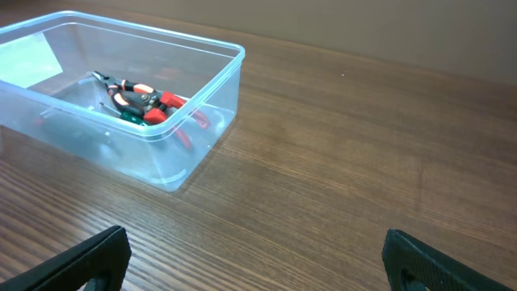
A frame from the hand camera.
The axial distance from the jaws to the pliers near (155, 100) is 0.293 metres.
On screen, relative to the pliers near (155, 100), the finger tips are lower.
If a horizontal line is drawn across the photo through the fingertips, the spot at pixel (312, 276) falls below it.
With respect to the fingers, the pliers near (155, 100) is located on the left.
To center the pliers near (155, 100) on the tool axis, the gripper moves 0.146 metres left and 0.027 metres down.
